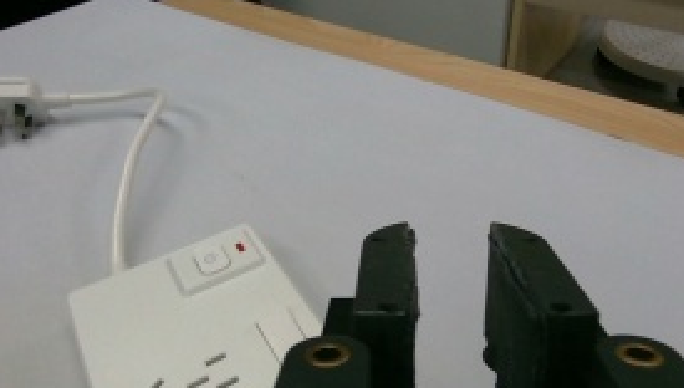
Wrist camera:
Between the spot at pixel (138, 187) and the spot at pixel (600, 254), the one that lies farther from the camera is the spot at pixel (138, 187).
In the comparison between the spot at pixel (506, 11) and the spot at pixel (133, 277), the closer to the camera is the spot at pixel (133, 277).
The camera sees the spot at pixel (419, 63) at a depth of 492 millimeters.
